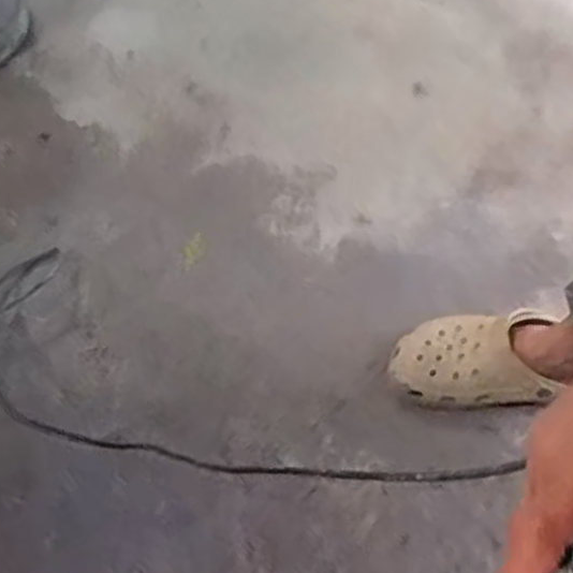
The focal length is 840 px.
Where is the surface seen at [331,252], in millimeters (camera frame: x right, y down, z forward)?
(59, -46, 1142)

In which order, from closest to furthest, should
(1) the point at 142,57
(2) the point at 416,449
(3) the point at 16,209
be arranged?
(2) the point at 416,449
(3) the point at 16,209
(1) the point at 142,57

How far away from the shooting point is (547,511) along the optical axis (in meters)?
0.311

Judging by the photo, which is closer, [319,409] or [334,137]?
[319,409]

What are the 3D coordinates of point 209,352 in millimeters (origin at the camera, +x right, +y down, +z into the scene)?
(-98, 84, 1070)

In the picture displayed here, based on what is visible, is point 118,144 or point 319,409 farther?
point 118,144

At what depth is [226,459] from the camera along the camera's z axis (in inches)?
39.19

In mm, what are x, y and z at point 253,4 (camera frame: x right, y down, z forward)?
(-53, -454, 1356)

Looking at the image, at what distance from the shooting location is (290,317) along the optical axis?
1099 mm

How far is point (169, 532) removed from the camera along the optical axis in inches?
37.92

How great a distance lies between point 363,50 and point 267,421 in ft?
2.009

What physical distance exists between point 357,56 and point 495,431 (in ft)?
2.033

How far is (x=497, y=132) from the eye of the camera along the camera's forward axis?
1.217m

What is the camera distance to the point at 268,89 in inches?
49.85

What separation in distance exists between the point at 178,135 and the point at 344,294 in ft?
1.144

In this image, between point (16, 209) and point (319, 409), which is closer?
point (319, 409)

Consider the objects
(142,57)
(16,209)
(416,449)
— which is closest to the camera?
(416,449)

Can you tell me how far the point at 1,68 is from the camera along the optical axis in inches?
49.51

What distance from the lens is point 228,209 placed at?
117.2cm

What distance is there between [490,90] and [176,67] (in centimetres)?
47.0

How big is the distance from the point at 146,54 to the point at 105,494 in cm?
66.9

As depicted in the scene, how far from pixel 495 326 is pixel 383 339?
0.141 m

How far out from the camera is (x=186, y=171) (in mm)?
1203
